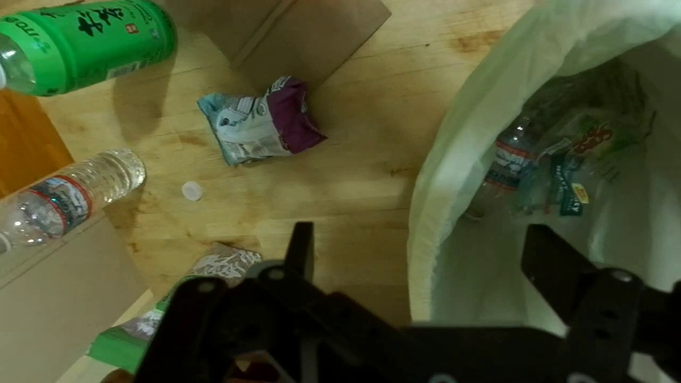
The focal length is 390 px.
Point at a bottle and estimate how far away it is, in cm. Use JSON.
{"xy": [43, 210], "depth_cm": 42.5}
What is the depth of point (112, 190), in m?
0.50
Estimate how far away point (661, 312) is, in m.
0.11
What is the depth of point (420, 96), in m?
0.39
